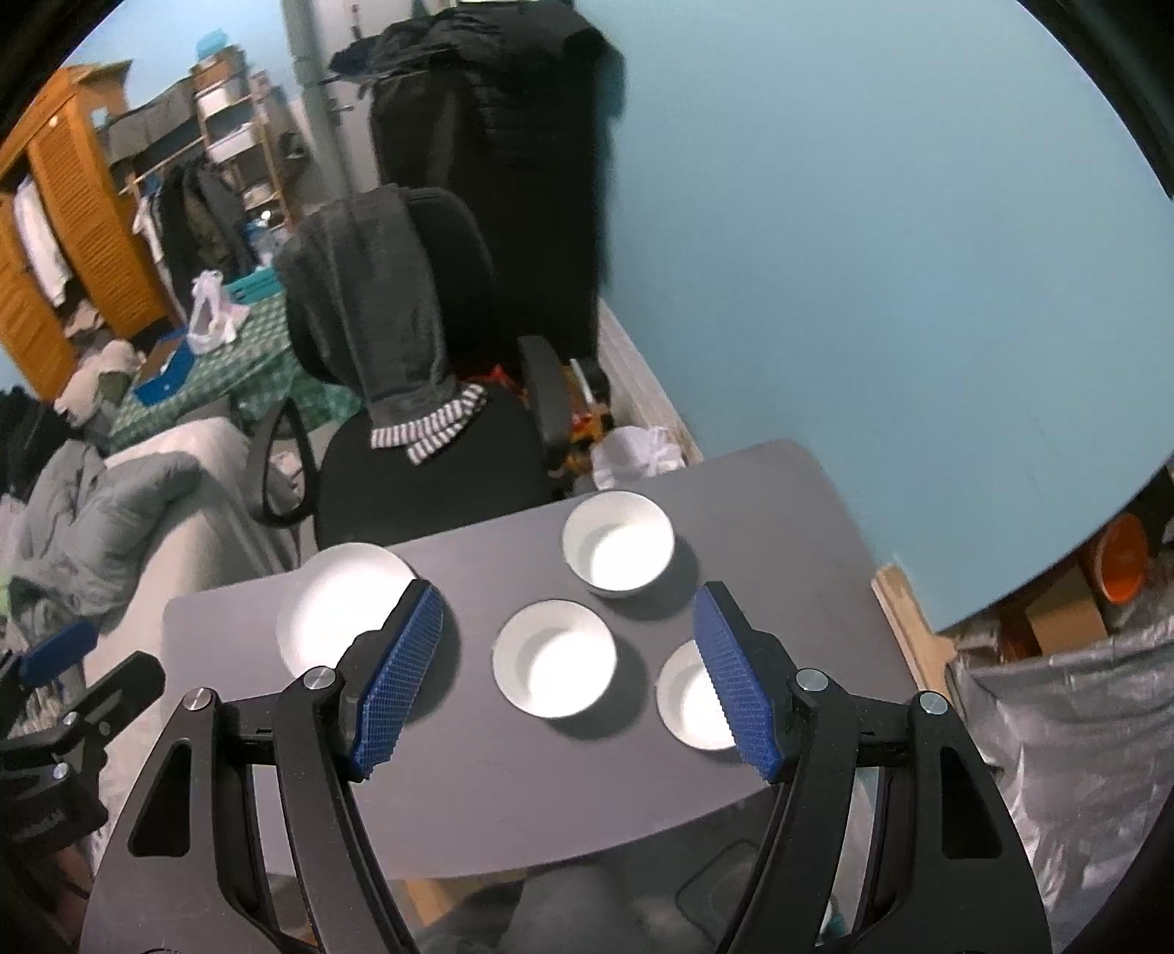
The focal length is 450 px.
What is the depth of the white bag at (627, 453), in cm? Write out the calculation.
Physical size ≈ 18.0 cm
Edges: (592, 464), (674, 441)
Size in pixels = √((674 − 592)² + (464 − 441)²) = 85 px
Depth = focal length × physical size ÷ size in pixels = 450 × 18.0 ÷ 85 = 95.3 cm
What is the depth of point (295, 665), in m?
0.37
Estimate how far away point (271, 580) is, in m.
0.46
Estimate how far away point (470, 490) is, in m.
0.78
